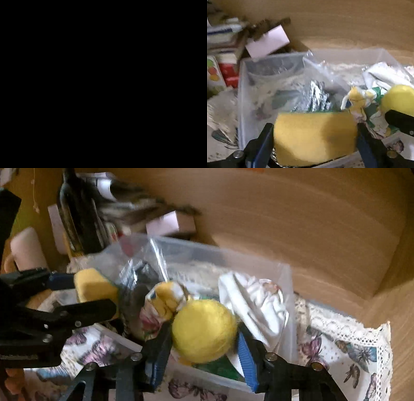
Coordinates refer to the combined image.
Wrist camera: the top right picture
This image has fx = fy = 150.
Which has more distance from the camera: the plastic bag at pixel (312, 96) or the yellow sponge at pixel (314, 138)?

the plastic bag

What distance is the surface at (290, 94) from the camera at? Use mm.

approximately 250 millimetres

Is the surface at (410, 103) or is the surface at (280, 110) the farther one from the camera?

the surface at (280, 110)

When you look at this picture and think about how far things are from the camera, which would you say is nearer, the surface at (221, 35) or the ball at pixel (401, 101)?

the ball at pixel (401, 101)

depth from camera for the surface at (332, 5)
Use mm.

approximately 278 millimetres

